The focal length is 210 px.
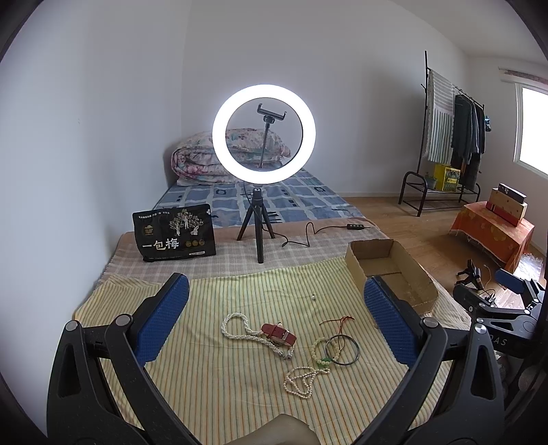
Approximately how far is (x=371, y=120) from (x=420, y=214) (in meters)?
1.017

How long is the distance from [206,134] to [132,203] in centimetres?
69.8

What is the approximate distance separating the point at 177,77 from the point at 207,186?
3.008 ft

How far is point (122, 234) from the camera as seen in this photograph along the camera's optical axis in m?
0.615

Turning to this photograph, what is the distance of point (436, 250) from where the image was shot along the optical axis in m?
1.163

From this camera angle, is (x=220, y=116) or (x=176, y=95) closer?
(x=220, y=116)

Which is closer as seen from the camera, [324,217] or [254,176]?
[254,176]

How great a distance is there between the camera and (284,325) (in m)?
0.380

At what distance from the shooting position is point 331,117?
1.689 metres

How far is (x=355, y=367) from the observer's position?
285 millimetres

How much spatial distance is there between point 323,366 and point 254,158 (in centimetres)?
115.2

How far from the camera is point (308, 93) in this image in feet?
5.124

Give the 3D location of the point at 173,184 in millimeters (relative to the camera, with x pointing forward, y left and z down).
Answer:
(1293, 684, -214)

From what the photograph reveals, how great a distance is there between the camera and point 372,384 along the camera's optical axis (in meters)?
0.246

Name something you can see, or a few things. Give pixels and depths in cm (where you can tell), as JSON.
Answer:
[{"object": "tripod", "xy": [258, 198], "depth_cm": 57.9}, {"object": "white bead necklace", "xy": [239, 333]}, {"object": "red cord", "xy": [340, 320]}, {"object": "pale bead bracelet", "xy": [316, 348]}, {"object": "red strap", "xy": [279, 334], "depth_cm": 31.2}, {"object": "dark bangle", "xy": [342, 346]}]

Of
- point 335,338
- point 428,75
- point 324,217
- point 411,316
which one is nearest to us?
point 411,316

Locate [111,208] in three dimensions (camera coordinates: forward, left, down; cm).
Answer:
(54.6, 54.2, -2.5)

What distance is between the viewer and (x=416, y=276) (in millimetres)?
443
